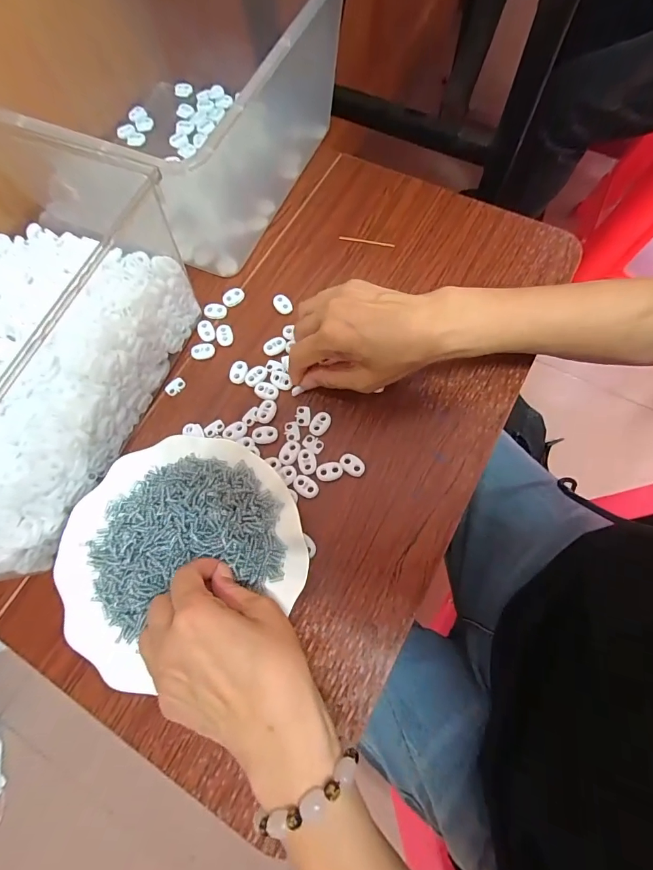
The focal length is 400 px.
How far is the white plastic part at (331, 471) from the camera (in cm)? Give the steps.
Endpoints: (315, 471), (343, 471)
True span ≈ 2.3 cm
Apparent span = 343 − 315 = 28 px
Depth = focal length × true span ÷ apparent span = 400 × 2.3 ÷ 28 = 32.9 cm
